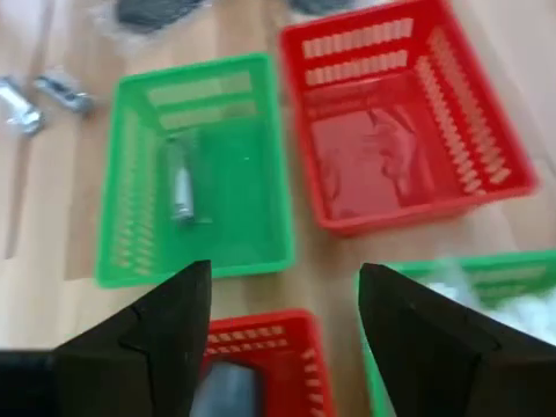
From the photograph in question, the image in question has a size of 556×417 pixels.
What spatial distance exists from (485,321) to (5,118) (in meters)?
0.413

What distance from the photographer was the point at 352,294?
0.243 meters

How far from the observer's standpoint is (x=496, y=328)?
0.069 m

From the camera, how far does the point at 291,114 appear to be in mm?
307

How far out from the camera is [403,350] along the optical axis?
82 mm

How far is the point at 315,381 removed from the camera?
7.36 inches

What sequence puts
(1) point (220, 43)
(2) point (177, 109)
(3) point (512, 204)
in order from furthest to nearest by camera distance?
(1) point (220, 43) → (2) point (177, 109) → (3) point (512, 204)

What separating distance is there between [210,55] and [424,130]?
0.645 ft

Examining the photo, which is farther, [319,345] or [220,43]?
[220,43]

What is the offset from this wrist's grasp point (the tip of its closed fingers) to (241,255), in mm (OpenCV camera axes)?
(-27, 13, 148)

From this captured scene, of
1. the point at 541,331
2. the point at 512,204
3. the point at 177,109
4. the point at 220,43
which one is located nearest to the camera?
the point at 541,331

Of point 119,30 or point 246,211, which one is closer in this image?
point 246,211

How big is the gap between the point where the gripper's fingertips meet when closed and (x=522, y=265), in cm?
14.1

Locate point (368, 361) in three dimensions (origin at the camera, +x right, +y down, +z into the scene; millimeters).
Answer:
(42, 71, 177)

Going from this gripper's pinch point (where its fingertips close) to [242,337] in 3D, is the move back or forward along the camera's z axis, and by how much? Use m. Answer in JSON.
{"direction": "forward", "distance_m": 0.091}

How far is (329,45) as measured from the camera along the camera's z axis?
277 mm

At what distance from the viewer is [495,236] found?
0.249 metres

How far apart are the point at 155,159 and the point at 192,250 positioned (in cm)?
8.2

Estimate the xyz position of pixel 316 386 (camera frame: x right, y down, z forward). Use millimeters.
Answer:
(19, 87, 185)

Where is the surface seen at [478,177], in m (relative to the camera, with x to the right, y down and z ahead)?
(0.123, -0.019, 0.241)

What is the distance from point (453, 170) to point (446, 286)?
0.108 metres

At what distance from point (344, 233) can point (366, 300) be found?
14.8 cm

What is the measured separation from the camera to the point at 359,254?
9.95 inches

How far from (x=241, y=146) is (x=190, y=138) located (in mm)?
42

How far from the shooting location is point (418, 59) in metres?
0.292

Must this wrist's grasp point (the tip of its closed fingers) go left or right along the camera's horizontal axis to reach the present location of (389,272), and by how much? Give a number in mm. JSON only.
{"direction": "right", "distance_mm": 27}

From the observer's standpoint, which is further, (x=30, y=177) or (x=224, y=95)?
(x=30, y=177)
